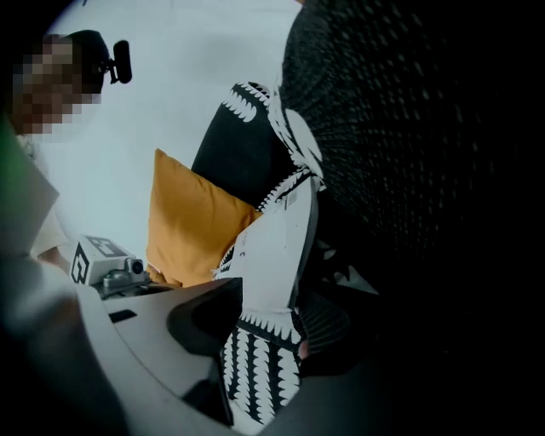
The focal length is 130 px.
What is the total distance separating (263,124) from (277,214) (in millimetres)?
251

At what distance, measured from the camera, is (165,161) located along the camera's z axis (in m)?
0.31

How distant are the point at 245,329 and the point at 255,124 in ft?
1.49

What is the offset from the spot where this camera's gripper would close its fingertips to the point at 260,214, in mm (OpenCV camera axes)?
(-26, -65, 277)

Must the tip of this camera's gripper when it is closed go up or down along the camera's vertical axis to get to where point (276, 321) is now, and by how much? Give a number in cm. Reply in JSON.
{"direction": "down", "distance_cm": 8.9}

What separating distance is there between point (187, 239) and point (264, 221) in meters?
0.28

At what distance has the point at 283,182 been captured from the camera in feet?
1.09

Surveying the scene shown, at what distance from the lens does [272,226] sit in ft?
0.61

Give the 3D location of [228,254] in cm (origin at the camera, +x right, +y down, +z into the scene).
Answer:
(-12.4, 10.5, 36.0)

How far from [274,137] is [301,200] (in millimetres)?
234

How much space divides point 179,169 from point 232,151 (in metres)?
0.17

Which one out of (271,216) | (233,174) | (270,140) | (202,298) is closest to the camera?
(202,298)

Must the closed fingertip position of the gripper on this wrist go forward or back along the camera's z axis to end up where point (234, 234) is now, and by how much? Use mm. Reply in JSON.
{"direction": "forward", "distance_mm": 255}

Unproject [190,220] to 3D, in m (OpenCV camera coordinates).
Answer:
(-0.228, 0.007, 0.331)

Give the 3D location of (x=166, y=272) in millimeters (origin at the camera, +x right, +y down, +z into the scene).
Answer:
(-431, 221, 424)

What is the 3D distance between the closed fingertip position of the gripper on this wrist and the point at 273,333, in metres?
0.11

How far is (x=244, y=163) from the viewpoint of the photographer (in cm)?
34.9

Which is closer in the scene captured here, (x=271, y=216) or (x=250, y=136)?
(x=271, y=216)

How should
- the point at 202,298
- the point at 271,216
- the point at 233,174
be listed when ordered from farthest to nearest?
the point at 233,174, the point at 271,216, the point at 202,298

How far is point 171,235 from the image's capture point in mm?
340

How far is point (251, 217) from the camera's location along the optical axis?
1.237 feet

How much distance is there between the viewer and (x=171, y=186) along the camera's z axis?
0.31 metres

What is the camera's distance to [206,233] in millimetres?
348

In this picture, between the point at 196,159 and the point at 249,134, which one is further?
the point at 196,159

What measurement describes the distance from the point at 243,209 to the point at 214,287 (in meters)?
0.31

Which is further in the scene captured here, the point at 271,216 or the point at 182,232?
the point at 182,232

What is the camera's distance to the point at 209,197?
33.5 centimetres
